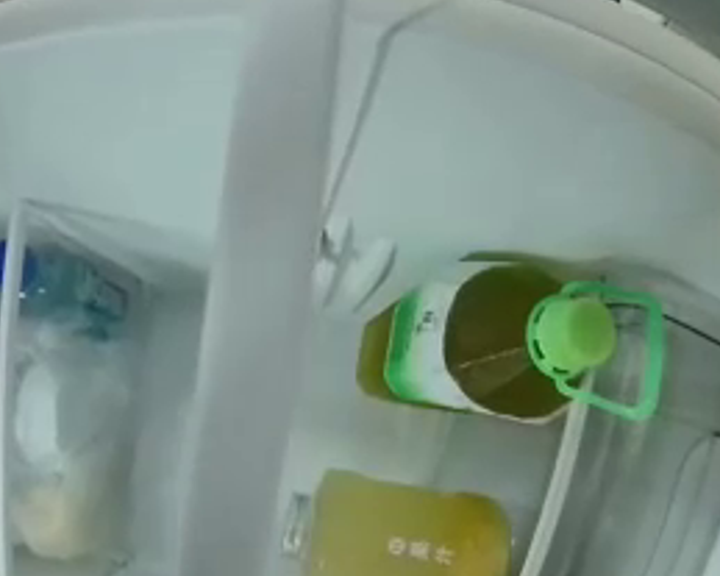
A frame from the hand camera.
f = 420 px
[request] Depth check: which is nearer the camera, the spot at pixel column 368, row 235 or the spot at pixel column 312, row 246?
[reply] the spot at pixel column 312, row 246
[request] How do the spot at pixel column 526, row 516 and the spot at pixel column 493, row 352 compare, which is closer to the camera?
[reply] the spot at pixel column 493, row 352
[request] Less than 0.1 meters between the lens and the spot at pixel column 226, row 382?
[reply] yes
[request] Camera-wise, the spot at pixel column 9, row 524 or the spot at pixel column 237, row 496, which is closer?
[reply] the spot at pixel column 237, row 496
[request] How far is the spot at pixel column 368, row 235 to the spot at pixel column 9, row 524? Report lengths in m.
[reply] approximately 0.325 meters
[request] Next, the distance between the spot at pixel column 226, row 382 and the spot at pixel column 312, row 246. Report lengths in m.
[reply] approximately 0.022 meters
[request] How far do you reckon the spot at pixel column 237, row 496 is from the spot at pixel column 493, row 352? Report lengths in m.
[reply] approximately 0.208 meters
